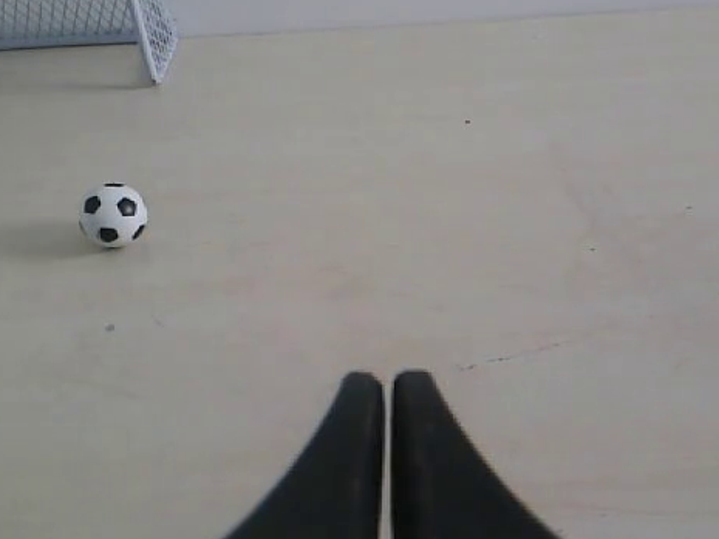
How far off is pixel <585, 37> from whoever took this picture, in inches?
around 24.1 inches
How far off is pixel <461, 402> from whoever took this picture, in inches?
around 13.3 inches
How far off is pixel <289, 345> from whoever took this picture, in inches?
around 14.7 inches
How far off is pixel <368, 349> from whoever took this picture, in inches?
around 14.4 inches
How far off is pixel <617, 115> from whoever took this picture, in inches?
around 20.2 inches
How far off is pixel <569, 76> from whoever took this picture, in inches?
around 22.1 inches
